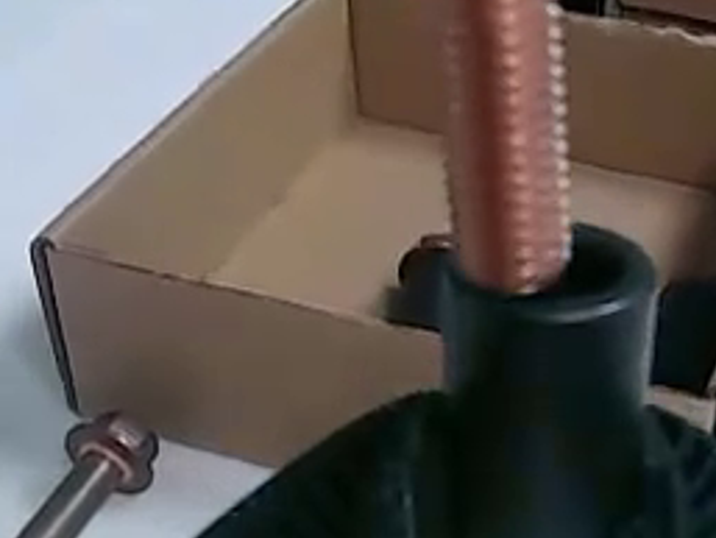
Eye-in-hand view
<question>How far away does the matte black cylindrical sleeve located at 550,388 sit from the point where this was shot in centimetres? Roughly is fine. Spell it out.</question>
<answer>Eleven centimetres.</answer>
<question>In terms of distance from the camera, by what margin does the spot at 332,110 exceed the spot at 82,436 in centimetres? Roughly is fine. Spell it out.</question>
<answer>Eleven centimetres.</answer>
<question>Which has the lower depth value, the spot at 332,229 or the spot at 268,6?</question>
<answer>The spot at 332,229.</answer>
<question>What is the depth value of the spot at 642,218 in centimetres? Roughly is fine. Spell it out.</question>
<answer>Thirty-six centimetres.</answer>
<question>depth of the spot at 477,204
Give it in centimetres. Roughly is fine. Spell it out.</question>
<answer>Ten centimetres.</answer>
<question>Distance of the spot at 536,243 from the lens in centimetres? Roughly is fine. Spell it out.</question>
<answer>Ten centimetres.</answer>
